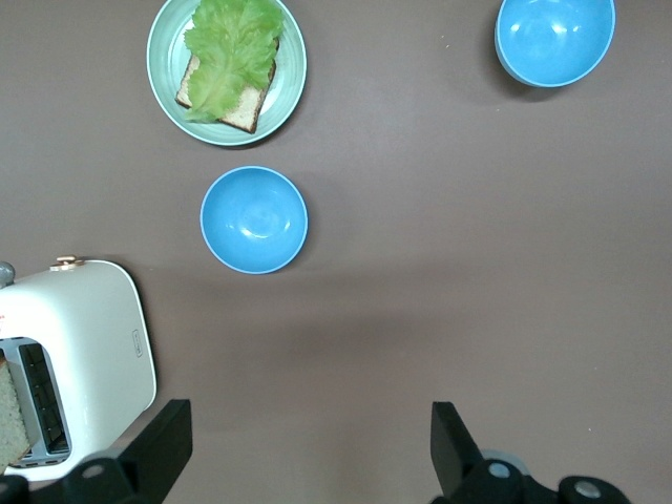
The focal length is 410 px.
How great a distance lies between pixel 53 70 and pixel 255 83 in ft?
0.907

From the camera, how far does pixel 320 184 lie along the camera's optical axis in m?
0.553

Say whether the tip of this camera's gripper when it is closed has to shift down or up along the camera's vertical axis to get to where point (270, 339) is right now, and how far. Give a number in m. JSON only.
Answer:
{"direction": "down", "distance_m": 0.059}

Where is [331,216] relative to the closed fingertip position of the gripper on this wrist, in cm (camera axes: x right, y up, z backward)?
(-0.1, 11.7, -39.6)

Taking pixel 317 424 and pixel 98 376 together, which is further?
pixel 317 424

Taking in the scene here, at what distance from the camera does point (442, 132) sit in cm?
53.9

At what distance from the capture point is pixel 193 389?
0.608 meters

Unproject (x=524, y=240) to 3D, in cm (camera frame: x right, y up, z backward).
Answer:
(25.6, 2.2, -56.1)

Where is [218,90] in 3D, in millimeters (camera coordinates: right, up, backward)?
(-149, 205, -502)

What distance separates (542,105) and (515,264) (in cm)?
21.3

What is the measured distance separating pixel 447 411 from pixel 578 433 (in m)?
0.612

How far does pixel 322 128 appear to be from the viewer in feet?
1.774

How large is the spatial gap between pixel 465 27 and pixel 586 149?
0.743 feet

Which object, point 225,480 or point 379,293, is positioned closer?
point 379,293

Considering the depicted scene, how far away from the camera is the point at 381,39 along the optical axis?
521mm

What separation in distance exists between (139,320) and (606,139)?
681mm

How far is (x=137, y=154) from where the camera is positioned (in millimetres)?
550

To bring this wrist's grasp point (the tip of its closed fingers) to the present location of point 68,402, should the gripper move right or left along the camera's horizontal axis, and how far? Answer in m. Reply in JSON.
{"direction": "left", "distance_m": 0.280}

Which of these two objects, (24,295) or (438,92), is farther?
(438,92)

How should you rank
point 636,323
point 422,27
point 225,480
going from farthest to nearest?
point 225,480
point 636,323
point 422,27

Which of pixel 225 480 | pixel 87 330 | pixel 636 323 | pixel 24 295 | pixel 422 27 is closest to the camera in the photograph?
pixel 24 295

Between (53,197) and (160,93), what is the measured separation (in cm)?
21.7

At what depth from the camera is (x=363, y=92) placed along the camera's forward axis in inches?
20.95

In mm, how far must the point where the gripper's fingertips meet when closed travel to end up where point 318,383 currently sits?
456

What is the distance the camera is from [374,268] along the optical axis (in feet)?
1.874

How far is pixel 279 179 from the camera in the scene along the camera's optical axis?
0.515 meters

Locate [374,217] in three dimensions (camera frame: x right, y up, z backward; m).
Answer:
(0.048, 0.053, -0.559)
